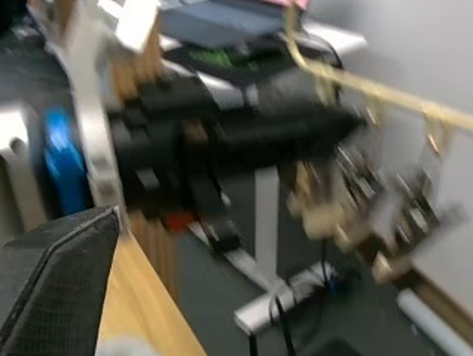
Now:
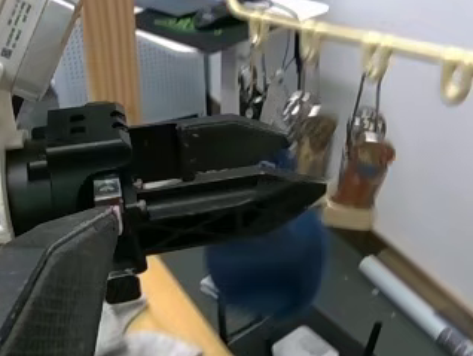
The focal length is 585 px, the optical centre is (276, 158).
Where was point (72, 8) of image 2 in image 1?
moved
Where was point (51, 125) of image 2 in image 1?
moved
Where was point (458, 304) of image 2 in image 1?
out of view
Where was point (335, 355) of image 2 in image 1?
out of view
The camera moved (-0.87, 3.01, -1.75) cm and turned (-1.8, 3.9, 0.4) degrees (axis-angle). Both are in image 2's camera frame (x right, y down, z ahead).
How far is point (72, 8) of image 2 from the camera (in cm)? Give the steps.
Same point in image 1: it moved, so can't triangulate
Depth by eye ≈ 18.1 cm
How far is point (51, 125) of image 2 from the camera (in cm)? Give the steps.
Same point in image 1: it moved, so can't triangulate
Depth by eye ≈ 20.7 cm
